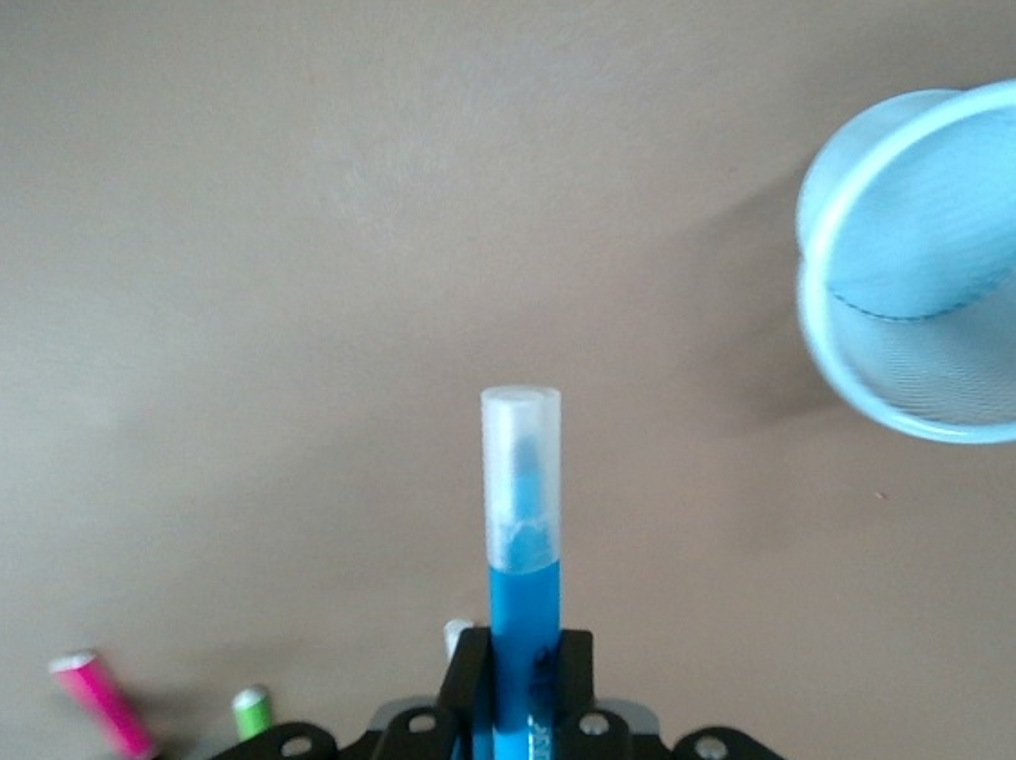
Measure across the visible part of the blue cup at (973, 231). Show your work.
Actual span ≈ 8.9 cm
Edges: (973, 89), (973, 444)
Span in pixels = 444 − 89 = 355 px
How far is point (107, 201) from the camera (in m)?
0.331
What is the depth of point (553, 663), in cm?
14.8
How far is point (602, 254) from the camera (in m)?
0.287
